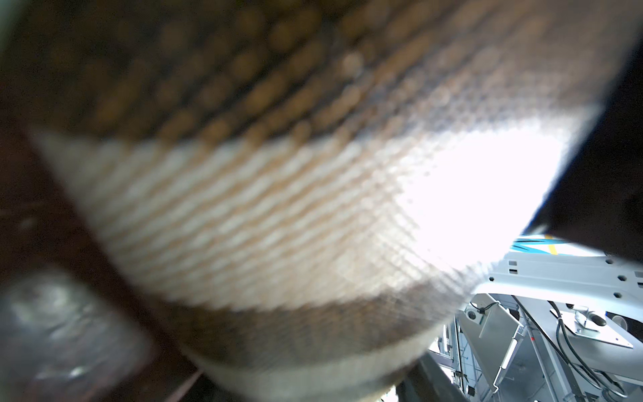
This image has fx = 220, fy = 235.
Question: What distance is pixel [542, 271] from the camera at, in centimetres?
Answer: The depth is 31 centimetres.

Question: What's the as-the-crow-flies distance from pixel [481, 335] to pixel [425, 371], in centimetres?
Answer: Roughly 91 centimetres.

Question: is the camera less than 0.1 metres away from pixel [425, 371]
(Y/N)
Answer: Y

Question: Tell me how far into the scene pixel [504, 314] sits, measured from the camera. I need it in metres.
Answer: About 0.68 metres from the camera.

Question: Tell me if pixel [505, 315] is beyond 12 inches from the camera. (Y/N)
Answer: Y

